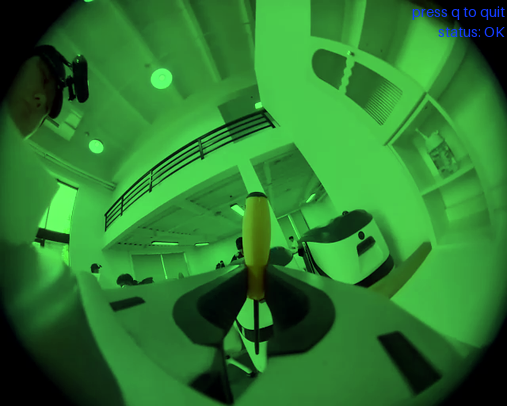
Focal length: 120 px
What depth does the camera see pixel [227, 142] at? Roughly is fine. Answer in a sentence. In this image, the depth of pixel [227, 142] is roughly 2.2 meters.
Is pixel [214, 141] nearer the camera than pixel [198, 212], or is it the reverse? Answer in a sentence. For pixel [214, 141] versus pixel [198, 212], closer to the camera is pixel [214, 141].
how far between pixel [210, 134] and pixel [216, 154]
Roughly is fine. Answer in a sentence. Measured in 3D, the distance from pixel [210, 134] to pixel [216, 154] is 0.9 meters.
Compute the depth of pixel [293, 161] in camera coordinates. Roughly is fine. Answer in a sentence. The distance between the camera and pixel [293, 161] comes out to 2.7 meters.
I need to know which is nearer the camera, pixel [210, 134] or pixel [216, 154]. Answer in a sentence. Comparing pixel [210, 134] and pixel [216, 154], the smaller distance from the camera belongs to pixel [216, 154].
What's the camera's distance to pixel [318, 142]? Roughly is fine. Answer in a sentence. Along the camera's viewing axis, pixel [318, 142] is 1.2 meters out.
